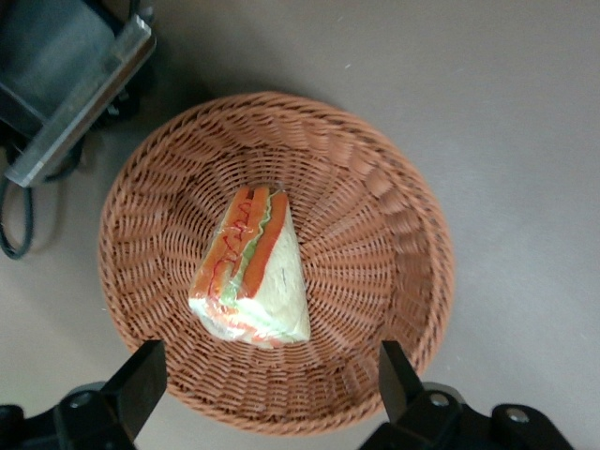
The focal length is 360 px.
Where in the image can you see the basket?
[375, 225]

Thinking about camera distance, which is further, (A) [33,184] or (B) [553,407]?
(B) [553,407]

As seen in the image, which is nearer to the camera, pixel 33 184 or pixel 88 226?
pixel 33 184

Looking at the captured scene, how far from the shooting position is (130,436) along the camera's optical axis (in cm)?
11.7

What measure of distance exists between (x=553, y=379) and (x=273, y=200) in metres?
0.312

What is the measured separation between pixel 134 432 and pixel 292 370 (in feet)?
0.823

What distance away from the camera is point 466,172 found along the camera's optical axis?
12.07 inches

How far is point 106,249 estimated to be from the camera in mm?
307

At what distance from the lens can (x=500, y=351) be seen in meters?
0.341

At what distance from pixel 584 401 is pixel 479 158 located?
25.4 centimetres

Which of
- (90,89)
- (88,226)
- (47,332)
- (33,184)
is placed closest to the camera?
(90,89)

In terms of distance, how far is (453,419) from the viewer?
96mm

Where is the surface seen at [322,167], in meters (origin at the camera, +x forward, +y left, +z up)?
(0.308, -0.016, 0.053)

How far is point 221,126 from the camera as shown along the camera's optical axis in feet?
0.917

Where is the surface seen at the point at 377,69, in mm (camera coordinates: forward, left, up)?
(296, -61, 131)

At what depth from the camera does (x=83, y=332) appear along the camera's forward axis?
15.70 inches

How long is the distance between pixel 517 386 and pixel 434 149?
242 millimetres

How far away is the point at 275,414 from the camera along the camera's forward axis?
332 millimetres
